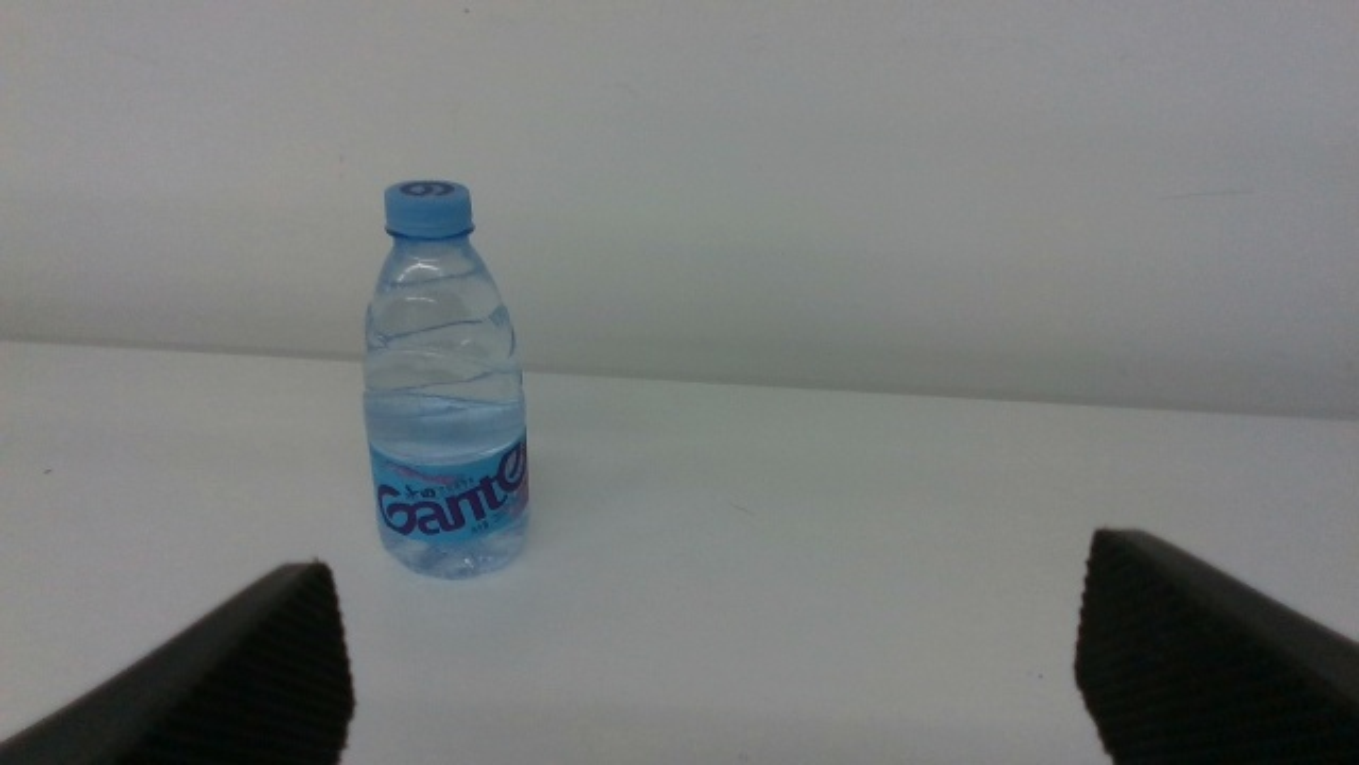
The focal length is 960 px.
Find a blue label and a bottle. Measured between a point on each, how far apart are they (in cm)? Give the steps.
Blue label: at (446, 502), depth ≈ 40.8 cm
Bottle: at (440, 364), depth ≈ 38.8 cm
Offset across the image ≈ 5.8 cm
Depth offset = 40.8 - 38.8 = 2.0 cm
Straight-line distance = √(offset across the image² + depth offset²) = √(5.8² + 2.0²) = 6.1 cm
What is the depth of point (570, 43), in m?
0.567
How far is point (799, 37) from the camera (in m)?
0.560
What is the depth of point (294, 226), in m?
0.625
